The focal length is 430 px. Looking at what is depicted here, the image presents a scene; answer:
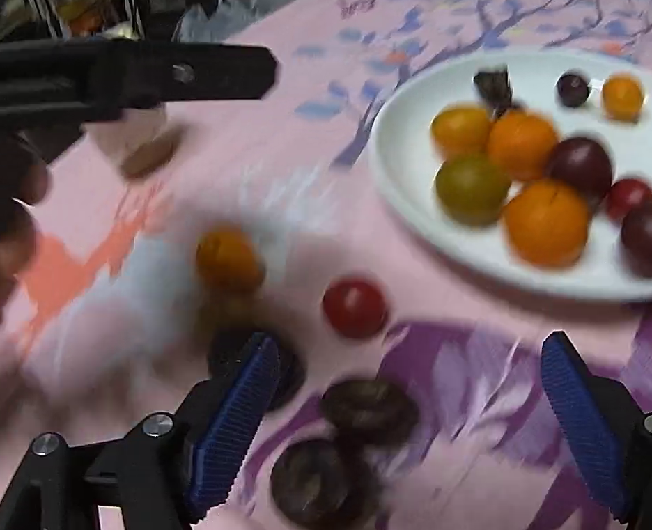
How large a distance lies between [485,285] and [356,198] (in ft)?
0.343

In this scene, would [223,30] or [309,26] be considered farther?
[223,30]

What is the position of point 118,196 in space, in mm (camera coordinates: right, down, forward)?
(-194, -58, 359)

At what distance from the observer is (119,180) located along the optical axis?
37.6cm

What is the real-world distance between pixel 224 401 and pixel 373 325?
115mm

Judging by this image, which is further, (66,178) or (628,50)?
(66,178)

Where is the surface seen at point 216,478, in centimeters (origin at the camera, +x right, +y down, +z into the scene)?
(-2.4, 4.3, 7.8)

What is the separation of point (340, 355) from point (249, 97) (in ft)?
0.415

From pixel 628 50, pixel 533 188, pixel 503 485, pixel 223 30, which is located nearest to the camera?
pixel 503 485

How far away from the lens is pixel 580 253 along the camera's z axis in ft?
0.584

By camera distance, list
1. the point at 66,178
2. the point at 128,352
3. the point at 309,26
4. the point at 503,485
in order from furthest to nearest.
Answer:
the point at 309,26, the point at 66,178, the point at 128,352, the point at 503,485

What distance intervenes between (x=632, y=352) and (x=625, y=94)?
194 mm

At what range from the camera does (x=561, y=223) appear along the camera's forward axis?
17.3 centimetres

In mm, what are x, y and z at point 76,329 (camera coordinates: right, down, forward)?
(-178, 47, 263)

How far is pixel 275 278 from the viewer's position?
247 mm

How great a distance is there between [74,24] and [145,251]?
2.948m

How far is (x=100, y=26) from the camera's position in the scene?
6.948 feet

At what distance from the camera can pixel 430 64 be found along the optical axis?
363 mm

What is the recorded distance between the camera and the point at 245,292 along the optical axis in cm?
24.4

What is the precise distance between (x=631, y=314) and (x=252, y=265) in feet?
0.656

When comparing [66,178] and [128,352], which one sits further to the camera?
[66,178]

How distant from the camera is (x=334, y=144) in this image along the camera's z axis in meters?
0.319

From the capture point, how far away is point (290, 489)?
0.153 metres
